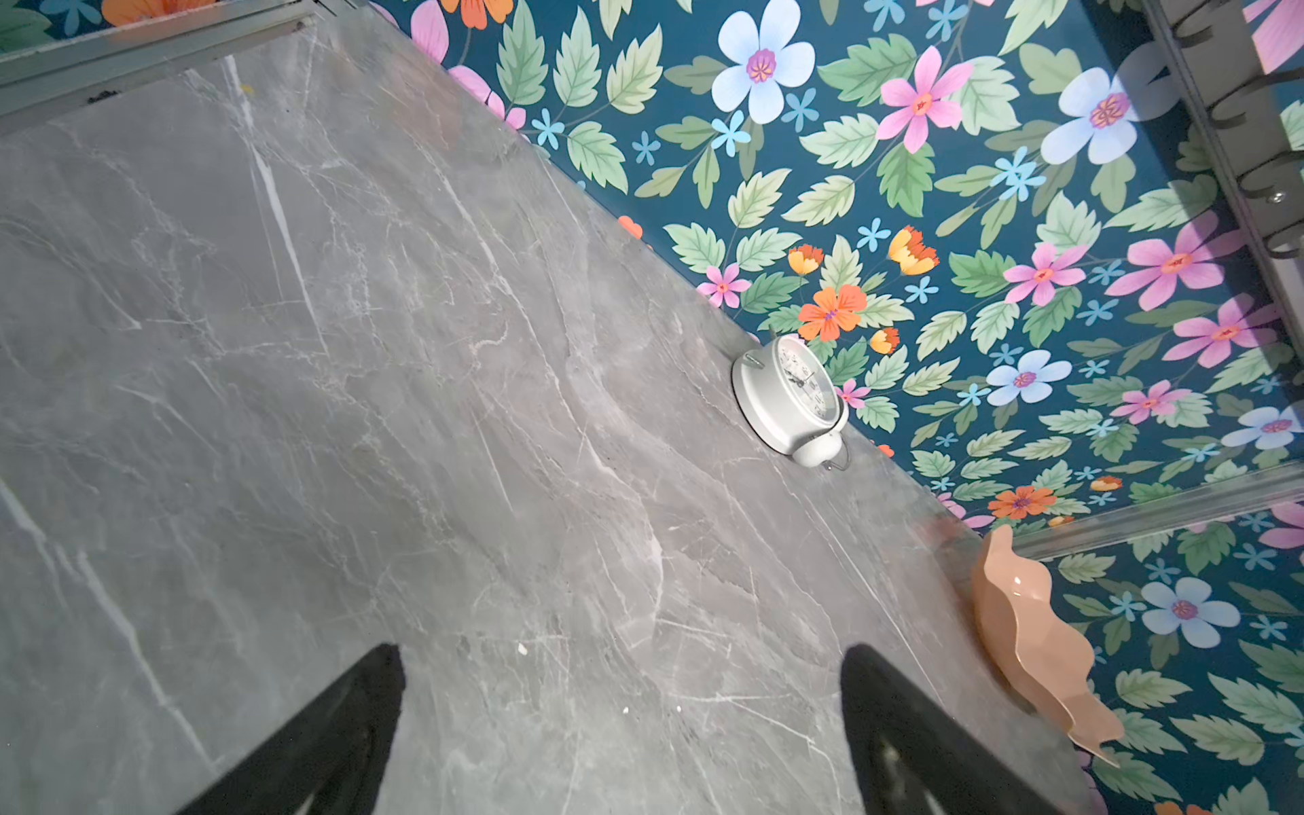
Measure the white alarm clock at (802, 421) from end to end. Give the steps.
Physical size ≈ 12.6 cm
Edges: (757, 350), (829, 462)
Size in pixels = √((829 − 757)² + (462 − 350)²) = 133 px
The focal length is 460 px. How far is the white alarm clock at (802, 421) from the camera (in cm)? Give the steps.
Depth = focal length × physical size / size in pixels = 460 × 12.6 / 133 = 43.6 cm
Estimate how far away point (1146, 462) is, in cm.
64.3
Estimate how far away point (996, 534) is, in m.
0.625
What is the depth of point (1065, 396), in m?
0.595
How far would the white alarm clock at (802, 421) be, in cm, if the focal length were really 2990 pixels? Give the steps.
Depth = focal length × physical size / size in pixels = 2990 × 12.6 / 133 = 283.3 cm
